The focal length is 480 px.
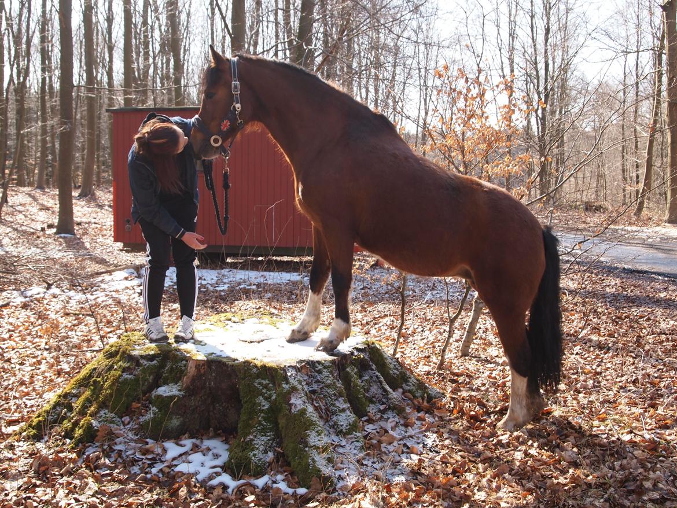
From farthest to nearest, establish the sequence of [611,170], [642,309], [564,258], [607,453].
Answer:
1. [611,170]
2. [564,258]
3. [642,309]
4. [607,453]

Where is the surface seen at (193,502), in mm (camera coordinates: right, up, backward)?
(-912, -1564, -3000)

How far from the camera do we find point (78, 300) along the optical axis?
864 cm

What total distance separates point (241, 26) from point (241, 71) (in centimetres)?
1030

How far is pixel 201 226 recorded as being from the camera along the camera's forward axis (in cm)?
1271

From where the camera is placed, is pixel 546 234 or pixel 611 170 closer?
pixel 546 234

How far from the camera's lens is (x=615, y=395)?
470cm

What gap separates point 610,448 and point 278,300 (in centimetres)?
662

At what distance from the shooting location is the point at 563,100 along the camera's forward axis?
51.8 ft

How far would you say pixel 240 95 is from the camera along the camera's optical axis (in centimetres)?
401

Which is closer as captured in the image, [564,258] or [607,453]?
[607,453]

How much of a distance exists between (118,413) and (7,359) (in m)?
2.89

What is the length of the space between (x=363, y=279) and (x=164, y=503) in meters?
8.60

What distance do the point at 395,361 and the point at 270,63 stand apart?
2.98 meters

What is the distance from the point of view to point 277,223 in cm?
1255

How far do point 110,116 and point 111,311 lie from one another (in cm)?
2905

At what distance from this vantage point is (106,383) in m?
3.83

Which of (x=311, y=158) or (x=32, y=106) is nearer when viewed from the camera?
(x=311, y=158)

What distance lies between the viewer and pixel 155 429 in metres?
3.65

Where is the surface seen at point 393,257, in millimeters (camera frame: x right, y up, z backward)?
(455, -31, -3924)

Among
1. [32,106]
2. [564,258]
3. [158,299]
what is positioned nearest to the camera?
[158,299]

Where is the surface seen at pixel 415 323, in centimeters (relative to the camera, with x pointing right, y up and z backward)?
(127, -116, -792)

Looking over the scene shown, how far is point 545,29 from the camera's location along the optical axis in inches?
889
